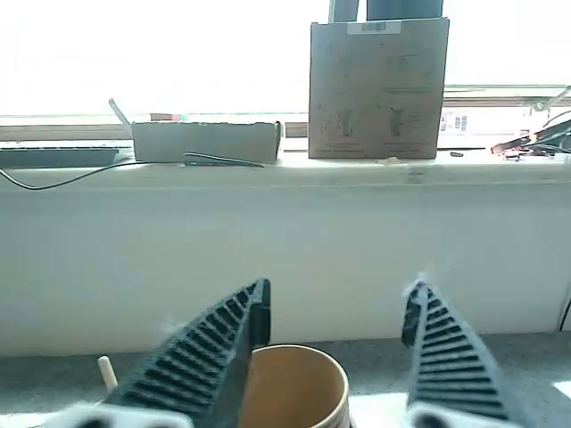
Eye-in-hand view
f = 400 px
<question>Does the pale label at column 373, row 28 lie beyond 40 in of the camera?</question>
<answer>no</answer>
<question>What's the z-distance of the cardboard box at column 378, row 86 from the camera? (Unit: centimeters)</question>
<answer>56.2</answer>
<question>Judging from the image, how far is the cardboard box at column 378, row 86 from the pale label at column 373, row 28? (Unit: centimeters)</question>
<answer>7.5</answer>
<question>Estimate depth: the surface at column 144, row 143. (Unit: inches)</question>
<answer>20.5</answer>
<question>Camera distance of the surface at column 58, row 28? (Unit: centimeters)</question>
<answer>70.2</answer>
